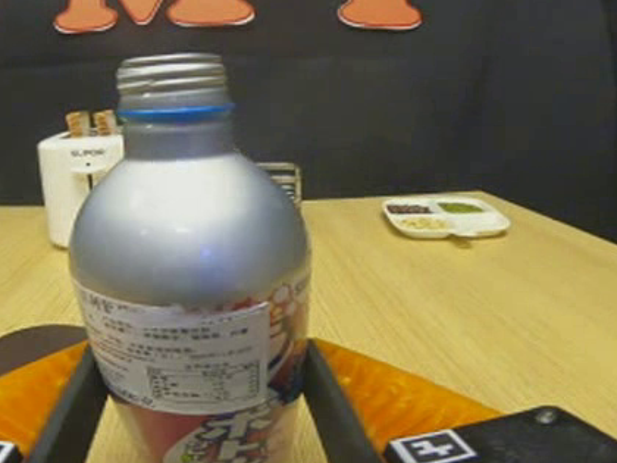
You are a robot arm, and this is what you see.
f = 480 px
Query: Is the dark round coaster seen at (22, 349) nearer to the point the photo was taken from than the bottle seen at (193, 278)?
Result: No.
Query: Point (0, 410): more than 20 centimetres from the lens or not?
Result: No.
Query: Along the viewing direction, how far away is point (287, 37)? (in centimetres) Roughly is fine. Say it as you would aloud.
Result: Eighty-four centimetres.
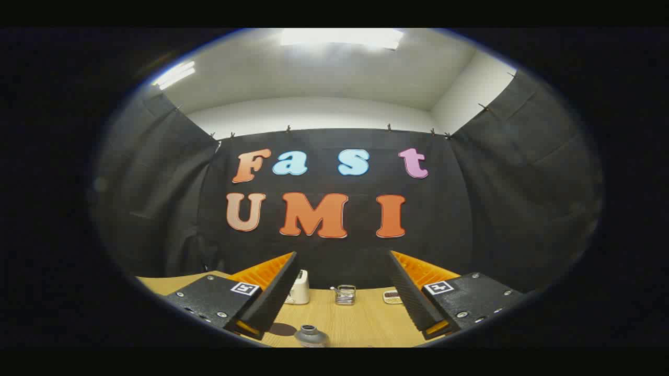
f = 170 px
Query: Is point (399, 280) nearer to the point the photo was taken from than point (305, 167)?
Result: Yes.
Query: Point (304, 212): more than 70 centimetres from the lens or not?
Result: Yes.
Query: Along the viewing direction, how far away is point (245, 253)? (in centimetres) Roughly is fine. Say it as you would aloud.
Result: Eighty-eight centimetres.
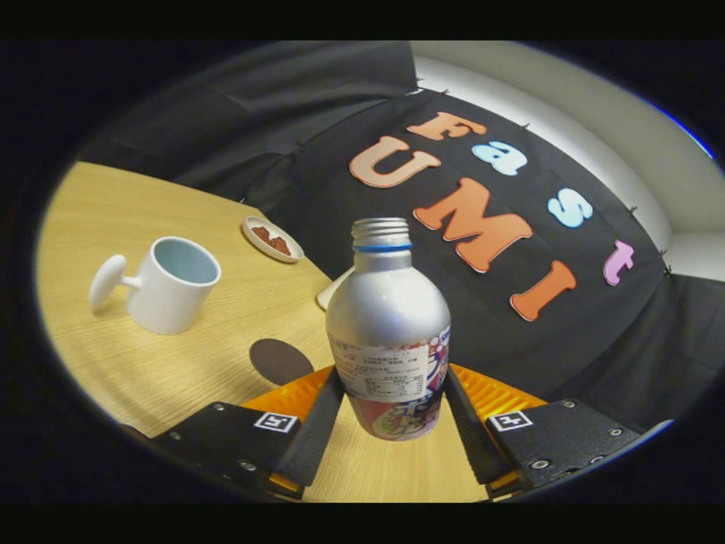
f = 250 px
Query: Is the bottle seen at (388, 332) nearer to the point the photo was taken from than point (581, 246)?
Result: Yes.
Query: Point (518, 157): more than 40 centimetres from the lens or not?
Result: Yes.
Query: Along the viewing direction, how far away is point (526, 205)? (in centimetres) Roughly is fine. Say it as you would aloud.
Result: Seventy-seven centimetres.
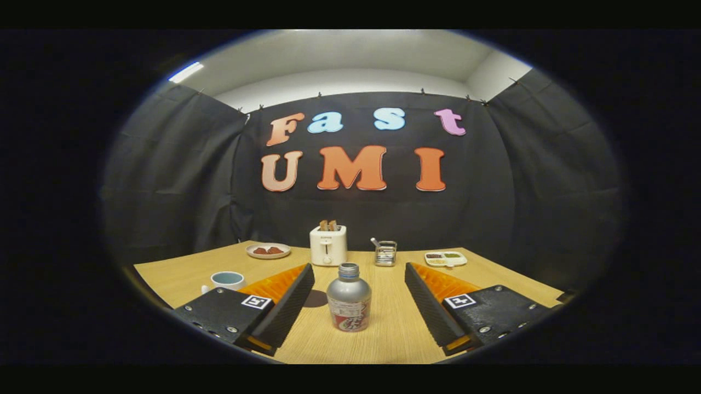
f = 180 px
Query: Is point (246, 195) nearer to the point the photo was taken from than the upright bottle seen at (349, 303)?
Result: No.
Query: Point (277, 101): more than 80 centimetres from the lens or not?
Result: Yes.
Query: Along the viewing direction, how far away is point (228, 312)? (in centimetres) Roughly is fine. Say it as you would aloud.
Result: Five centimetres.
